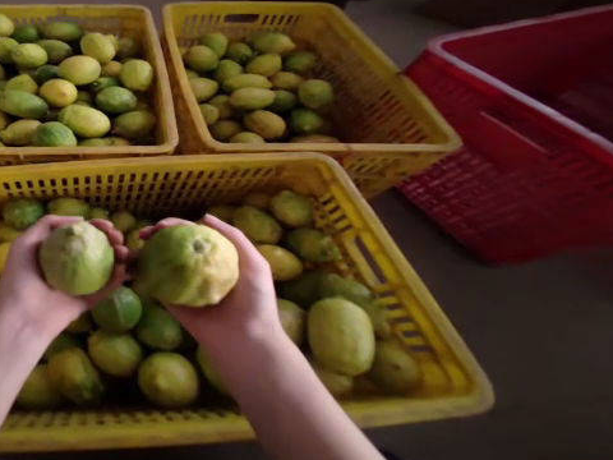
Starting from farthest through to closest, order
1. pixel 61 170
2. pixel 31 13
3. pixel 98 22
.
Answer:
1. pixel 98 22
2. pixel 31 13
3. pixel 61 170

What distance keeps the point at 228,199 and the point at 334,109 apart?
1.303ft

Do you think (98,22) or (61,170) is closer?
(61,170)

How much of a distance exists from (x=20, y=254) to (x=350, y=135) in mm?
762

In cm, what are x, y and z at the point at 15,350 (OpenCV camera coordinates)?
(-16.8, 11.0, 23.9)

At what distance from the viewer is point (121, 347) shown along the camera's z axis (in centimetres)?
49.3

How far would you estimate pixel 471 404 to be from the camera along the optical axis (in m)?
0.528

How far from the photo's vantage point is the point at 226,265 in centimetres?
28.6

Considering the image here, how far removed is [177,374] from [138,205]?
0.968 feet

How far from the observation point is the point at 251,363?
0.301 m

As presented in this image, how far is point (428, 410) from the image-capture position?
50.1cm

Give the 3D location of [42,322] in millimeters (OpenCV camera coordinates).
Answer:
(-157, 90, 251)

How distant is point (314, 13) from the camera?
832 mm

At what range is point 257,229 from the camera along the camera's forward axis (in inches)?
23.81

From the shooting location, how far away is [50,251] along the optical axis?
0.796 ft

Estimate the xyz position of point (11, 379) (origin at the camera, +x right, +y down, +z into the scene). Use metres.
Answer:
(-0.170, 0.133, 0.241)

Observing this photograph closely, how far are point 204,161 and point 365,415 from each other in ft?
1.128

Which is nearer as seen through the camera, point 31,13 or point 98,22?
point 31,13

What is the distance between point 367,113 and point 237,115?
0.714 feet

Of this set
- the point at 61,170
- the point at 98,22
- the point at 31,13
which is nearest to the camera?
the point at 61,170

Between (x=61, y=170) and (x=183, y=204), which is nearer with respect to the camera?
(x=61, y=170)

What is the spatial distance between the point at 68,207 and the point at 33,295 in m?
0.293

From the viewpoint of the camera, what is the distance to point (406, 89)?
0.754m
